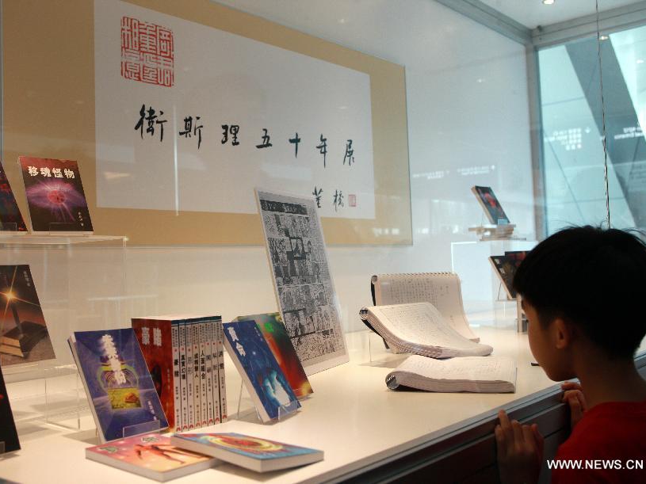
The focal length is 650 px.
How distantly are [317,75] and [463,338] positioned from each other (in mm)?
1461

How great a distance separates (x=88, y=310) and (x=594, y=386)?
1279mm

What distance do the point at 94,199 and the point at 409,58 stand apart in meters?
2.12

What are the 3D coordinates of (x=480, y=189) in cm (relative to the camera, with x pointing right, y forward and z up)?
(92, 383, 31)

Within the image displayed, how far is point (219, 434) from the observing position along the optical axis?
120 centimetres

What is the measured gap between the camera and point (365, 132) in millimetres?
3324

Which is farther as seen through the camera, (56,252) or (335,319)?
(335,319)

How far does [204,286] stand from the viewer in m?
2.52

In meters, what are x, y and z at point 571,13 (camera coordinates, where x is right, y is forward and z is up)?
(1.42, 3.78, 1.31)

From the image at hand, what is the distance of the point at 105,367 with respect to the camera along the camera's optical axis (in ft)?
4.24

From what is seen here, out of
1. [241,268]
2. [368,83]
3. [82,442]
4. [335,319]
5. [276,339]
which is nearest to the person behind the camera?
[82,442]

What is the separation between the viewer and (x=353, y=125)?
3.26 metres

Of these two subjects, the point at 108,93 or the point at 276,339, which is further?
the point at 108,93

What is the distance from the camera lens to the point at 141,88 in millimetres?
2324

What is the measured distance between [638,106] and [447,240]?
52.0 inches

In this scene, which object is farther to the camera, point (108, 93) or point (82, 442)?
point (108, 93)

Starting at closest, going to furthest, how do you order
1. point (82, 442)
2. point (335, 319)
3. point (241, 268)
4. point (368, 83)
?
point (82, 442) → point (335, 319) → point (241, 268) → point (368, 83)

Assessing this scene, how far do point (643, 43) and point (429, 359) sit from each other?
8.99 ft

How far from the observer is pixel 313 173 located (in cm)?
302

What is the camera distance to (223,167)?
2.61 meters

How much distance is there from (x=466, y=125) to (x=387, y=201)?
876 millimetres

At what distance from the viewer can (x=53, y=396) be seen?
1539mm

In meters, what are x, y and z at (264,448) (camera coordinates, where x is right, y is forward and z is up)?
(-0.10, 1.08, -0.34)
